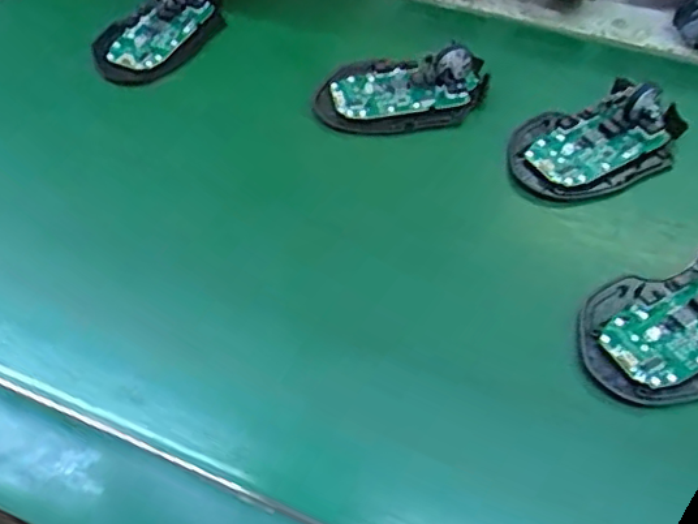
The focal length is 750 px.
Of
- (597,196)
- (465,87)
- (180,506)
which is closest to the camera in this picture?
(180,506)

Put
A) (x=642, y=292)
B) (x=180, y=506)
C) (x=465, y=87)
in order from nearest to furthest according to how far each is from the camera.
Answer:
(x=180, y=506) < (x=642, y=292) < (x=465, y=87)

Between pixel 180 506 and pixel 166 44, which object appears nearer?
pixel 180 506

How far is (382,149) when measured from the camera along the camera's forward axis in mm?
479

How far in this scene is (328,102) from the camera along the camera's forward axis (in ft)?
1.647

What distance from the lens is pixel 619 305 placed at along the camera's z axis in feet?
1.290

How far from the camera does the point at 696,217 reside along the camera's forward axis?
1.409 ft

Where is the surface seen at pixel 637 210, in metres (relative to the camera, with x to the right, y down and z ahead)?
(0.170, -0.030, 0.438)

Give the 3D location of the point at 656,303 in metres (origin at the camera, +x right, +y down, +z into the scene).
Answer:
(0.160, 0.021, 0.387)

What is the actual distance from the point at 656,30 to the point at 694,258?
223mm

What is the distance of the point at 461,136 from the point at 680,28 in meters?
0.187

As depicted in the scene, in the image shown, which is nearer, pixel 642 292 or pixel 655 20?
pixel 642 292

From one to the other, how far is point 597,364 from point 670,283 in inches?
2.46

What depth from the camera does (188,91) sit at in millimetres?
524

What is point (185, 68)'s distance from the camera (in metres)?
0.542

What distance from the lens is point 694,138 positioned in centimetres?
47.1

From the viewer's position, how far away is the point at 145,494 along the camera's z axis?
33.9cm

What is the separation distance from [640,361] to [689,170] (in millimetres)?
153

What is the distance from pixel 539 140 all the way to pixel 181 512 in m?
0.301

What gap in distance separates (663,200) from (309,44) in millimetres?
273

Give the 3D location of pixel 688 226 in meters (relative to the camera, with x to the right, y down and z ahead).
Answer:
(0.194, -0.021, 0.426)

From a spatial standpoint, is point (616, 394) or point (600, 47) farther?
point (600, 47)

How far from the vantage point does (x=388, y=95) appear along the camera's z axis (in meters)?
0.496
